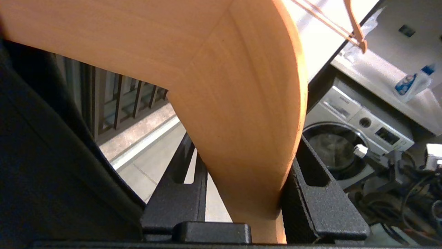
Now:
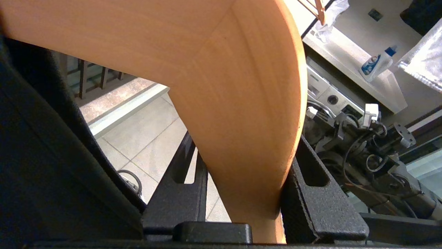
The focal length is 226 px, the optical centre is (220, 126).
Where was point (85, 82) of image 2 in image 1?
[119, 112]
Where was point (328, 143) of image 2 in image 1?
[384, 185]
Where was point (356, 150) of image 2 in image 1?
[417, 194]
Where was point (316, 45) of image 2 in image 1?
[344, 67]
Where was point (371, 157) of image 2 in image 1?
[437, 203]
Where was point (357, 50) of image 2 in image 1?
[389, 68]
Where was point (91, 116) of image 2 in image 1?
[124, 146]
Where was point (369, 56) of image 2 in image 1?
[403, 74]
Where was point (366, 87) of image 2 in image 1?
[401, 108]
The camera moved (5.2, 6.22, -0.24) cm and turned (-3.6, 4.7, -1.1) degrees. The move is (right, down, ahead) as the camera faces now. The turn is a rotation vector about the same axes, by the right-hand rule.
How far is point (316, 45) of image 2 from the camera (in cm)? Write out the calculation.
Match in image 1: (344, 67)
Lens distortion: small
With the camera's turn undone = (344, 67) rotated by (3.6, -4.7, 1.1) degrees = (324, 56)
Shift in y = 56 − 45 = 11 px
Pixels from centre = 56 − 126 = -70 px
Depth = (focal length × move down − pixels from centre × move ahead) / shift = (226 × 6.22 − (-70) × (-0.24)) / 11 = (1405.72 − 16.8) / 11 = 1388.92 / 11 = 126.3 cm
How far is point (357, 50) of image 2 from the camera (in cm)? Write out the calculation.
Match in image 1: (389, 68)
Lens distortion: small
With the camera's turn undone = (389, 68) rotated by (3.6, -4.7, 1.1) degrees = (365, 59)
Shift in y = 59 − 50 = 9 px, too small to triangulate
Estimated depth ≈ 151.0 cm
